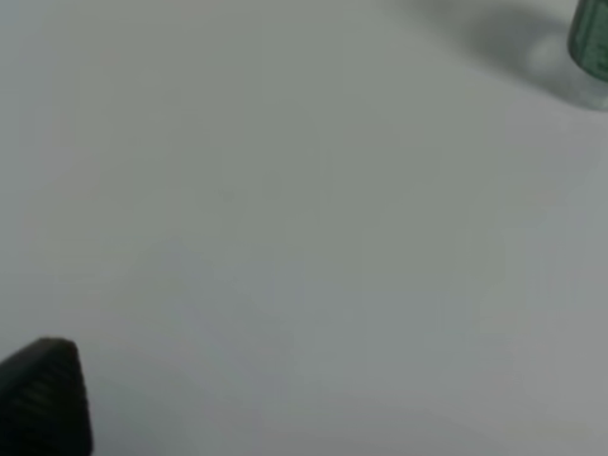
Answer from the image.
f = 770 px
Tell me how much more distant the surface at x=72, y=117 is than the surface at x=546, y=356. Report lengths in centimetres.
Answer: 11cm farther.
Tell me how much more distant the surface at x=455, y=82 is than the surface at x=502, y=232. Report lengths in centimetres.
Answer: 6cm farther.
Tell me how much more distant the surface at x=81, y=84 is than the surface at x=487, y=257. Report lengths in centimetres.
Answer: 9cm farther.
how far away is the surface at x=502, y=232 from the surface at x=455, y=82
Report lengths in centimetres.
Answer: 11cm or so.
